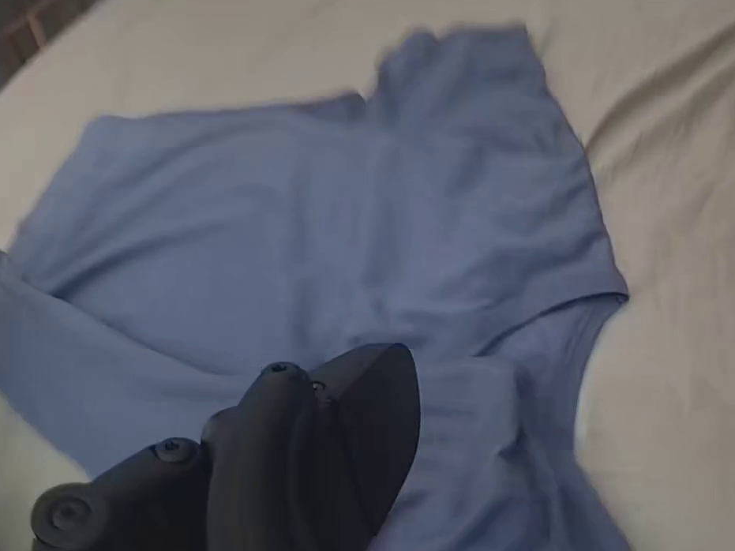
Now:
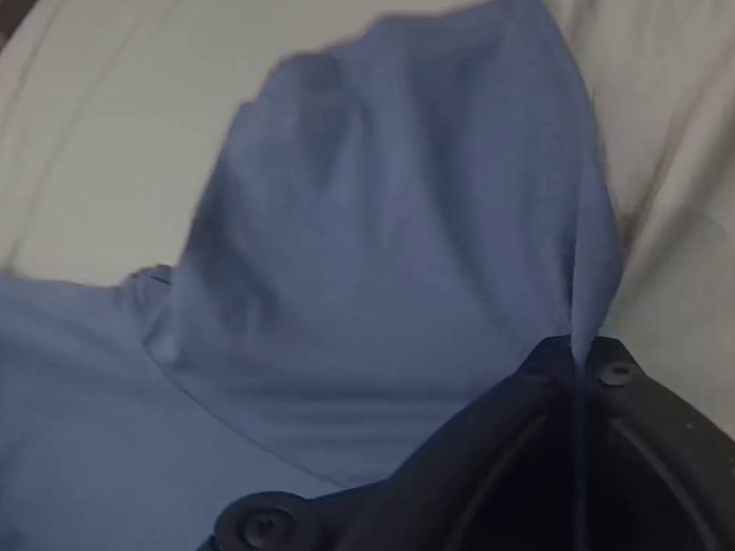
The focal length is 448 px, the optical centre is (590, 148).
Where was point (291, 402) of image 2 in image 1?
[361, 242]
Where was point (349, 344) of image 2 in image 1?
[395, 219]
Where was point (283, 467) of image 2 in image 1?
[350, 268]
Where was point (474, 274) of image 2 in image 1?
[454, 193]
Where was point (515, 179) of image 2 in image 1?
[476, 163]
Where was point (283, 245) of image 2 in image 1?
[365, 184]
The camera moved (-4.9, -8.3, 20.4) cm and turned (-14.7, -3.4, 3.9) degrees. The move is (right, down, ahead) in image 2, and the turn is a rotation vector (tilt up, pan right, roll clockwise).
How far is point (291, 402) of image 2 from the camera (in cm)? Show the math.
Same point in image 1: (361, 242)
Lens distortion: too large to triangulate
Depth ≈ 11.0 cm
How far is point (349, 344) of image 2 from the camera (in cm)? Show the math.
Same point in image 1: (395, 219)
Lens distortion: too large to triangulate
Depth ≈ 12.2 cm
